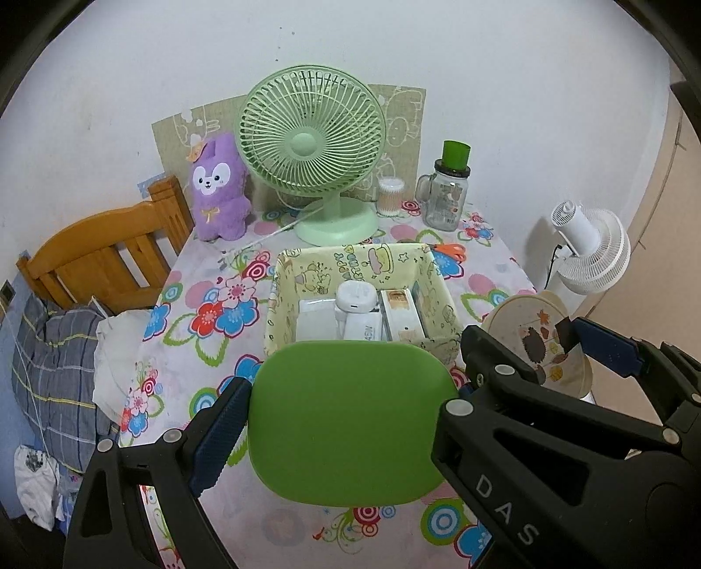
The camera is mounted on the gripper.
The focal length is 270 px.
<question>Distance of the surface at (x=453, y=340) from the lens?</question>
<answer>9.8 in.</answer>
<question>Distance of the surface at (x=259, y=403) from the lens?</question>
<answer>4.0 in.</answer>
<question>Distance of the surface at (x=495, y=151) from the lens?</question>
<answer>20.8 in.</answer>
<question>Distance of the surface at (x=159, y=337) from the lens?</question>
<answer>14.2 in.</answer>
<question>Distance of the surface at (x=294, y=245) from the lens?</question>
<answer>19.8 in.</answer>
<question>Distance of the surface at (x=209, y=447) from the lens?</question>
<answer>2.7 in.</answer>
